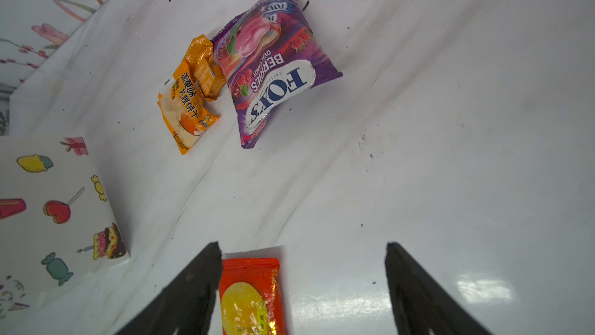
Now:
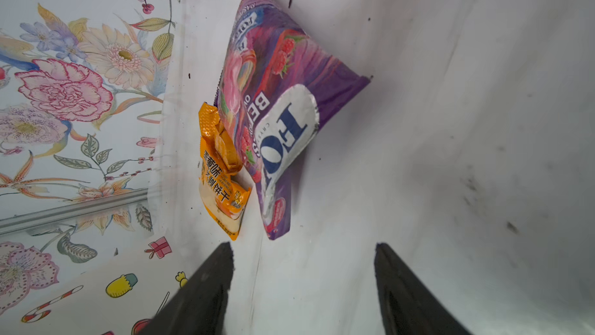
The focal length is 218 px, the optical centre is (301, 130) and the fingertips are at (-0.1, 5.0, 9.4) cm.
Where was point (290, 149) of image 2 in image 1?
[292, 91]
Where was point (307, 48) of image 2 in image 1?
[316, 44]
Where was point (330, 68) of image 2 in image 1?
[324, 61]
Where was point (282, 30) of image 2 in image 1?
[303, 26]
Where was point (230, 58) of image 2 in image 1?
[256, 19]
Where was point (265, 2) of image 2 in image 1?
[293, 0]
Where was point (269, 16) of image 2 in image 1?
[295, 11]
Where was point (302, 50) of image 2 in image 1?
[312, 43]
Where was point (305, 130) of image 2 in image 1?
[305, 85]
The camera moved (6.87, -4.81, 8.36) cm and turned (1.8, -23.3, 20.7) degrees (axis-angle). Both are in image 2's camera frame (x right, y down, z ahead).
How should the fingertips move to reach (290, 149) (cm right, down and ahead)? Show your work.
Match in image 1: (292, 91)
Lens distortion: small
With the camera's turn undone = (292, 91) rotated by (-1.8, 23.3, -20.7) degrees = (369, 85)
Disparity in x = 369 − 290 = 79 px
Pixels from centre = 369 − 301 = 68 px
Depth = (focal length × move right − pixels from centre × move ahead) / disparity = (218 × 6.87 − 68 × 8.36) / 79 = (1497.66 − 568.48) / 79 = 929.18 / 79 = 11.8 cm
Right of the camera = (x − centre x) × depth / focal length = (290 − 301) × 11.8 / 218 = -0.6 cm
Down from the camera = (y − centre y) × depth / focal length = (149 − 130) × 11.8 / 218 = 1.0 cm
Offset = (right, down, depth) − fingertips = (-0.6, 1.0, 11.8) − (-0.1, 5.0, 9.4) = (-0.5, -4.0, 2.4) cm
Is that point where the fingertips would close? no
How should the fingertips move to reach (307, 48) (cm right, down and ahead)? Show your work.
Match in image 1: (316, 44)
Lens distortion: small
With the camera's turn undone = (316, 44) rotated by (-1.8, 23.3, -20.7) degrees = (375, 28)
Disparity in x = 375 − 307 = 68 px
Pixels from centre = 375 − 301 = 74 px
Depth = (focal length × move right − pixels from centre × move ahead) / disparity = (218 × 6.87 − 74 × 8.36) / 68 = (1497.66 − 618.64) / 68 = 879.02 / 68 = 12.9 cm
Right of the camera ≈ 0.4 cm
Down from the camera ≈ -4.6 cm
Offset = (right, down, depth) − fingertips = (0.4, -4.6, 12.9) − (-0.1, 5.0, 9.4) = (0.5, -9.6, 3.5) cm
Is that point where the fingertips would close? no
